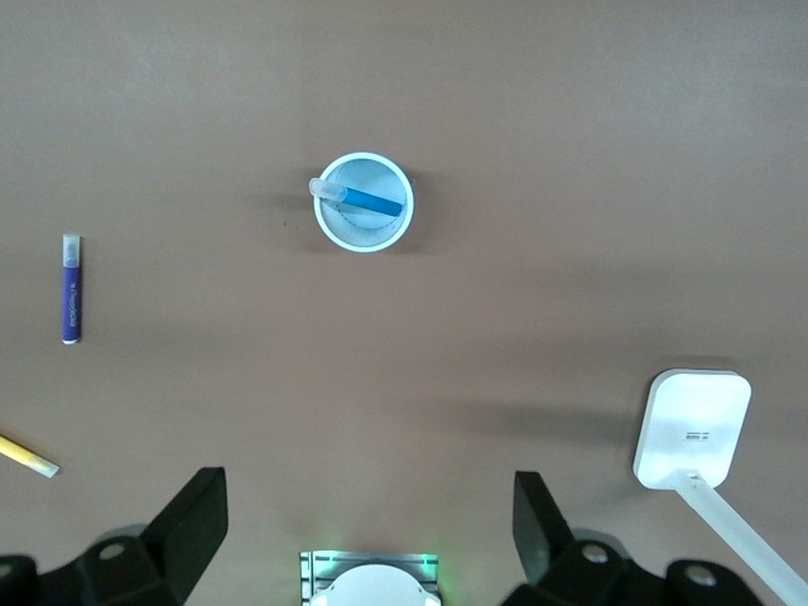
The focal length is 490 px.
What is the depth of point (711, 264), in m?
0.559
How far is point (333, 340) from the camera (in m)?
0.587
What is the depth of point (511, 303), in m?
0.573
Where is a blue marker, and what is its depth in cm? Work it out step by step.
Location: (71, 243)
Opposite edges: (70, 344), (73, 235)
Size in pixels = sqrt((73 - 70)^2 + (344 - 235)^2) = 109 px
Actual size: about 13.1 cm
Distance from the camera = focal length * actual size / size in pixels = 490 * 13.1 / 109 = 58.9 cm
